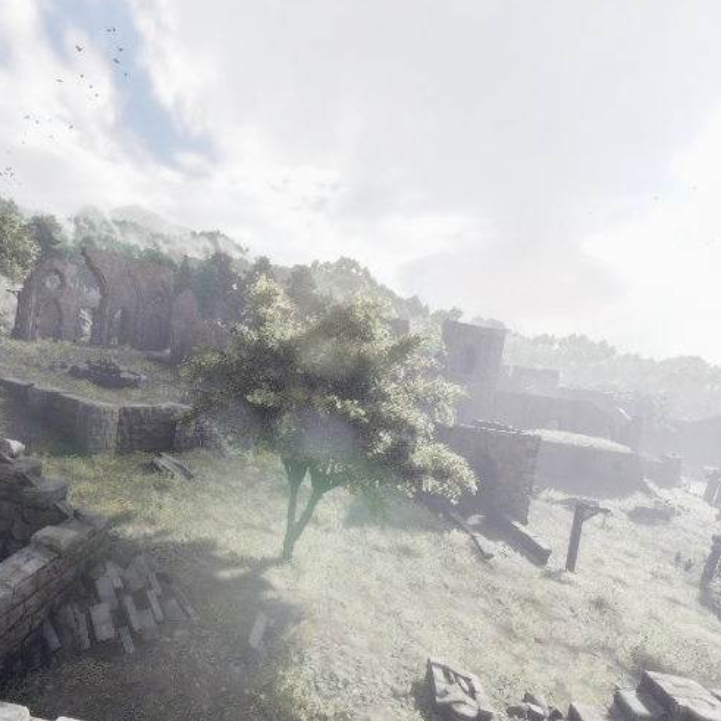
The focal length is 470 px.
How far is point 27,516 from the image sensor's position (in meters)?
10.8

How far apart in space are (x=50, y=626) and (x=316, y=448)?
787 cm

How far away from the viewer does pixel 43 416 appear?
22.8 meters

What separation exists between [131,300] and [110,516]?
130ft

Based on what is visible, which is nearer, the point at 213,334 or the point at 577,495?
the point at 577,495

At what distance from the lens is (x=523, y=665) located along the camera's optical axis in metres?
14.1

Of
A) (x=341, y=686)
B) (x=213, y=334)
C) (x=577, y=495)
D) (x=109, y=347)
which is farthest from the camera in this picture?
(x=109, y=347)

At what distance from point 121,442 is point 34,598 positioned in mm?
13910

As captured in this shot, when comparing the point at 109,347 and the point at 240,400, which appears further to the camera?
the point at 109,347

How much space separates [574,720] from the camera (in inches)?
452

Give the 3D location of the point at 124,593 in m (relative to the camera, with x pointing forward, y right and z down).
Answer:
(11.22, -6.09, 6.03)

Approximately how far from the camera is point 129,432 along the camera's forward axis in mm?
22281

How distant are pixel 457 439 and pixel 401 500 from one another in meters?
4.62

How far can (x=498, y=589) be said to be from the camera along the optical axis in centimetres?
1804

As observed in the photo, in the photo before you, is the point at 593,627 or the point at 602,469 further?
the point at 602,469

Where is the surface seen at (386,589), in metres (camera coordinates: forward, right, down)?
(16.20, 0.88, 8.14)

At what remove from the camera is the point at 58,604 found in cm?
984

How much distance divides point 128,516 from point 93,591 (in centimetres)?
542

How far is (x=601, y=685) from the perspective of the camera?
1418 cm

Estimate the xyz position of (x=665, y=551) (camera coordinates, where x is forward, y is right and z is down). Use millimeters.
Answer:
(29972, 18680, 11932)

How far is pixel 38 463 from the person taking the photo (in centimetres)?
1148

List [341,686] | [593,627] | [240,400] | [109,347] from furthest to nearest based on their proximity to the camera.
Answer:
[109,347]
[593,627]
[240,400]
[341,686]

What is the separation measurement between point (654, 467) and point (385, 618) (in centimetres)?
4564
